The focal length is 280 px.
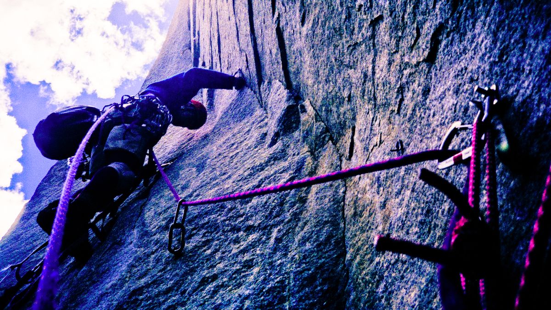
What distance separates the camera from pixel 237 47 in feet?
13.2

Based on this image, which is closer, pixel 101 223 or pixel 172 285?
pixel 172 285

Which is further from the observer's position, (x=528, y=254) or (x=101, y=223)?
(x=101, y=223)

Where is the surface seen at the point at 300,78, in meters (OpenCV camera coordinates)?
(0.21, -0.66, 2.36)

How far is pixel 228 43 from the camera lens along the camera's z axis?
4.47 meters

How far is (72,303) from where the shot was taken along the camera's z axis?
2178 mm

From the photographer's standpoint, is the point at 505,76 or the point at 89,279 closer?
the point at 505,76

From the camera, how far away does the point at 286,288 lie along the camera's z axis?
4.62 feet

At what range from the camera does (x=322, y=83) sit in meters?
1.94

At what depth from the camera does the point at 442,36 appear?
35.5 inches

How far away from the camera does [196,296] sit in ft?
5.37

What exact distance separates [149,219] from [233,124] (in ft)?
5.17

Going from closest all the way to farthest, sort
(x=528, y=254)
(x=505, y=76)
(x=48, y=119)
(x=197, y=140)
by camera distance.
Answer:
1. (x=528, y=254)
2. (x=505, y=76)
3. (x=48, y=119)
4. (x=197, y=140)

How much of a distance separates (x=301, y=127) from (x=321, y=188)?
2.25ft

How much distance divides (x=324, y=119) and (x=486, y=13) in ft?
4.26

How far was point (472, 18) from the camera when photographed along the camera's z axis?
0.79m

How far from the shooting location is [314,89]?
2.12 m

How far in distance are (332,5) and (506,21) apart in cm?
107

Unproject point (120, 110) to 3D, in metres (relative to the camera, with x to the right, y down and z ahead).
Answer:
(-1.85, -0.53, 3.30)

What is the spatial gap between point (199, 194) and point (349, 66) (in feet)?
5.98

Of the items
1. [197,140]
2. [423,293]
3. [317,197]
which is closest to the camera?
[423,293]

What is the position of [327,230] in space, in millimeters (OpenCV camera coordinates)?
(290, 420, 1540)

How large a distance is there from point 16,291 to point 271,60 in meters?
3.34
